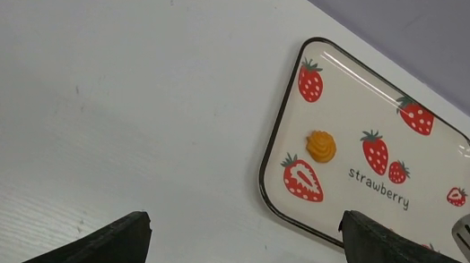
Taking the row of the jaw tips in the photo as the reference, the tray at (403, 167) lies above it.
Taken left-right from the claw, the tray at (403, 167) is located 21.1 centimeters right.
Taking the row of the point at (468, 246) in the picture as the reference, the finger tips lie above it.
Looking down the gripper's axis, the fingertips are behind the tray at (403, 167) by 24.4 centimeters.
